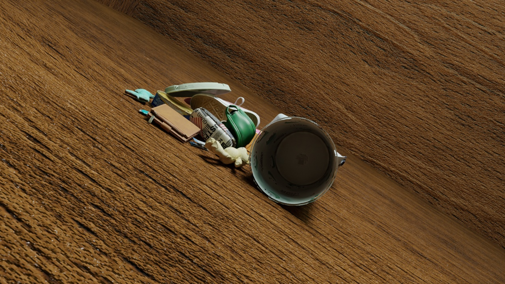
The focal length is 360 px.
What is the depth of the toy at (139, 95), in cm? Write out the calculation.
Endpoints: (126, 89), (147, 102)
True size ≈ 7.5 cm
Size in pixels = √((147 − 126)² + (102 − 89)²) = 25 px
Distance from the camera = focal length × true size ÷ size in pixels = 360 × 7.5 ÷ 25 = 108.0 cm
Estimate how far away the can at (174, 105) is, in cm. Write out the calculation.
Endpoints: (153, 97), (192, 111)
True size ≈ 12.8 cm
Size in pixels = √((192 − 153)² + (111 − 97)²) = 41 px
Distance from the camera = focal length × true size ÷ size in pixels = 360 × 12.8 ÷ 41 = 112.4 cm
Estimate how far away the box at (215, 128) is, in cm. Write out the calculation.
Endpoints: (193, 110), (234, 146)
True size ≈ 16.3 cm
Size in pixels = √((234 − 193)² + (146 − 110)²) = 55 px
Distance from the camera = focal length × true size ÷ size in pixels = 360 × 16.3 ÷ 55 = 106.7 cm
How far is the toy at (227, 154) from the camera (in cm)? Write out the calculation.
Endpoints: (204, 146), (248, 159)
True size ≈ 12.5 cm
Size in pixels = √((248 − 204)² + (159 − 146)²) = 46 px
Distance from the camera = focal length × true size ÷ size in pixels = 360 × 12.5 ÷ 46 = 97.8 cm
